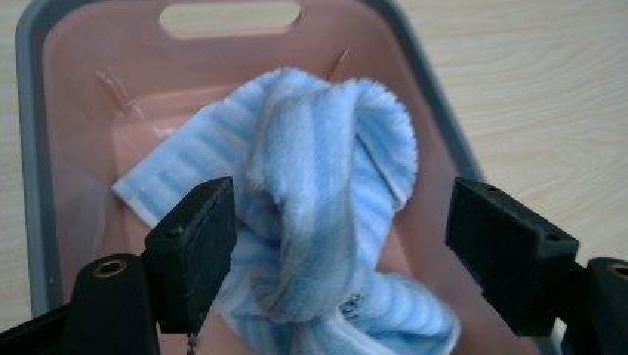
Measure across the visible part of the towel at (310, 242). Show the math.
True size ≈ 14.7 cm
Edges: (222, 318), (416, 152)
Size in pixels = √((416 − 222)² + (318 − 152)²) = 255 px
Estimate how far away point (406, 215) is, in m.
0.225
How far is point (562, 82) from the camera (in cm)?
36.1
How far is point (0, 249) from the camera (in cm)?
18.0
